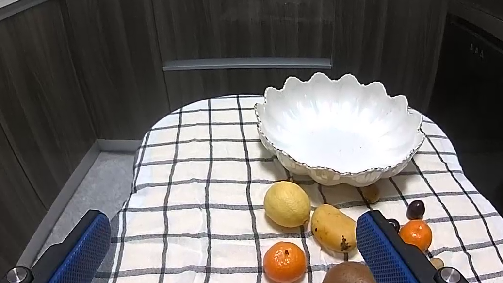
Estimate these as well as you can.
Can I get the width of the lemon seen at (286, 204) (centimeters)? 5.8
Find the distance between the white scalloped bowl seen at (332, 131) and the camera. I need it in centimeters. 52.6
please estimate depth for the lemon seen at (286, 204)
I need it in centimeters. 34.8
